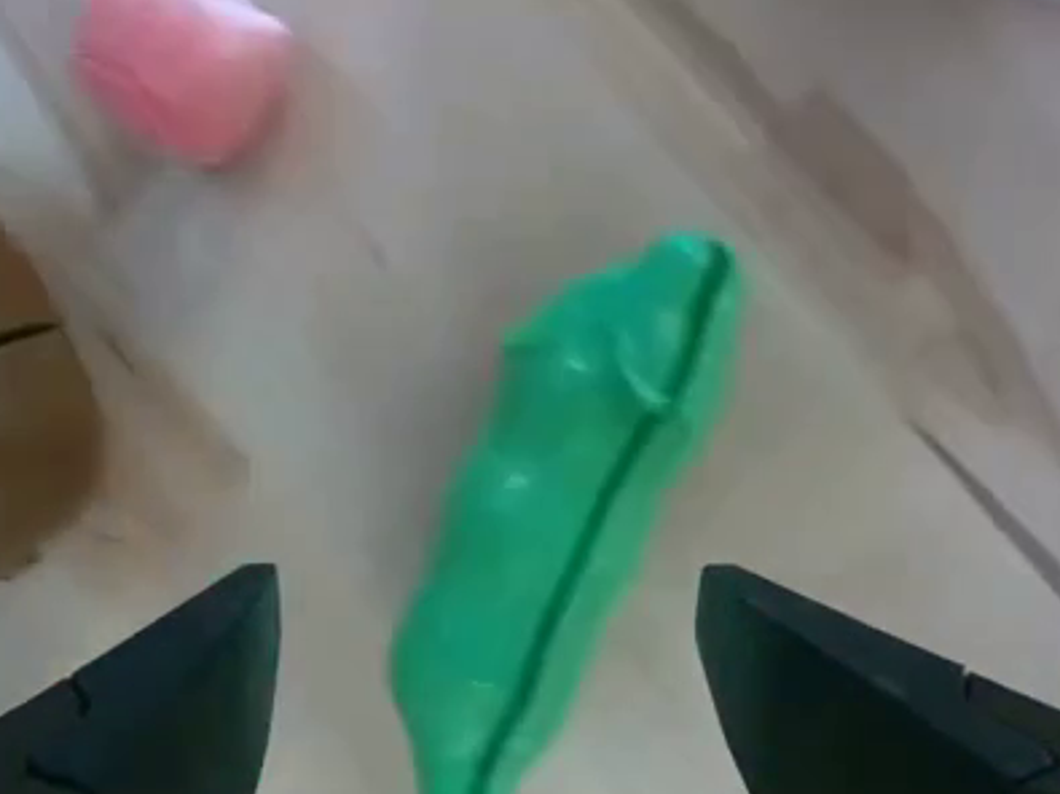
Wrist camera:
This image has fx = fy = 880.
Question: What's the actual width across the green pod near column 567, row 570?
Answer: The width across the green pod near column 567, row 570 works out to 3.0 centimetres.

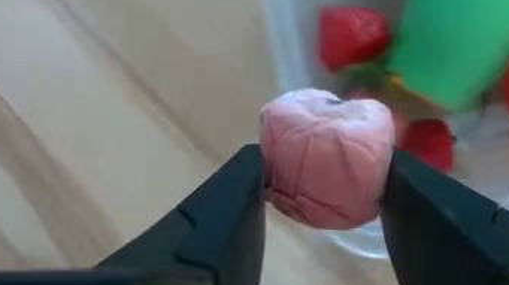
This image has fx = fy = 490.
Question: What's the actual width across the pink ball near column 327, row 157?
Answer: The width across the pink ball near column 327, row 157 works out to 2.5 centimetres.

